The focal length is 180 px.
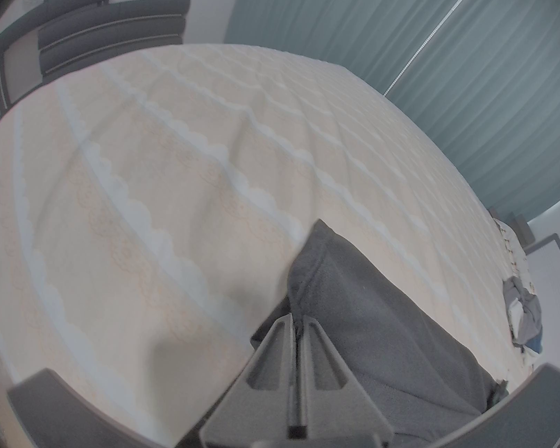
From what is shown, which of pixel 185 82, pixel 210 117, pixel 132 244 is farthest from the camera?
pixel 185 82

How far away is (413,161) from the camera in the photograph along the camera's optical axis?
345 millimetres

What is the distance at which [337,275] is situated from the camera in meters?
0.122

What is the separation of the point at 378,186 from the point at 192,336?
0.245m

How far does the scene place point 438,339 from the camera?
4.88 inches

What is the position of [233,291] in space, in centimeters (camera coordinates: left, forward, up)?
(2.8, 10.0, -3.9)

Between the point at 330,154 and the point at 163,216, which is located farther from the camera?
the point at 330,154

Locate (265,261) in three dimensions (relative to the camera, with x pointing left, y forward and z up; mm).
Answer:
(10, 116, -25)

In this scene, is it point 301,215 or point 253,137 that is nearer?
point 301,215

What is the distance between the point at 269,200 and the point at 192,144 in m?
0.085

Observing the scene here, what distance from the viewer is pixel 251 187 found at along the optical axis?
14.2 centimetres

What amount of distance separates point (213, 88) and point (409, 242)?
32.6 cm

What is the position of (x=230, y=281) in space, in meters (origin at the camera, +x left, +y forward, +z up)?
(0.030, 0.103, -0.034)

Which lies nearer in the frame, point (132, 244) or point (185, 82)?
point (132, 244)

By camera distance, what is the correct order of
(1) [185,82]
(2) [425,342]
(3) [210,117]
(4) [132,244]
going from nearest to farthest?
(4) [132,244]
(2) [425,342]
(3) [210,117]
(1) [185,82]

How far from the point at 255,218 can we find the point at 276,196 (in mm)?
29

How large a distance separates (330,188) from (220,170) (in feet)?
0.346

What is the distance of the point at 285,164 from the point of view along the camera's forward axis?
0.555 ft

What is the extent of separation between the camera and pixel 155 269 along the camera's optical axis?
90mm

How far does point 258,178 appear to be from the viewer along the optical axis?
0.149 metres

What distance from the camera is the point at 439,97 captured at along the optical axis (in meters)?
0.798

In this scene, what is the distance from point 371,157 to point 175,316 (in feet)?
0.992

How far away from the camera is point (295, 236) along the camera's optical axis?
0.134 meters
